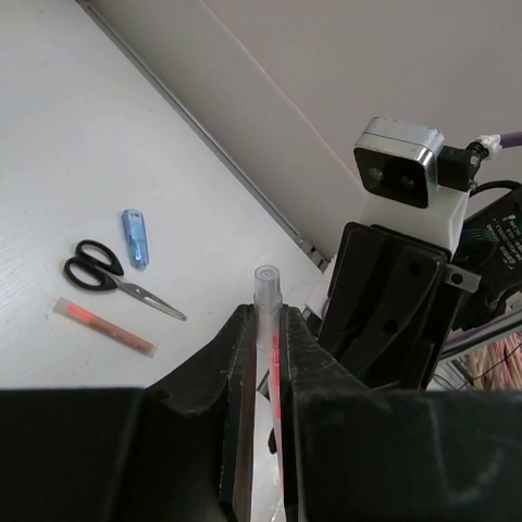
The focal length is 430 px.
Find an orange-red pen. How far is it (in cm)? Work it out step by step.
Pixel: (106, 326)
Edges: (55, 303), (153, 350)
Size in the image = sqrt((153 - 55)^2 + (350 - 303)^2) = 109 px
Physical size ≈ 11.5 cm
Distance = focal length * physical size / size in the image = 430 * 11.5 / 109 = 45.4 cm
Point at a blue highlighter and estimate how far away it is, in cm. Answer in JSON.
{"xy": [134, 237], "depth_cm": 54.5}
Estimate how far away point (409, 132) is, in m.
0.212
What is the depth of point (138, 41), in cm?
80.1
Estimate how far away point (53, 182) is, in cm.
52.0
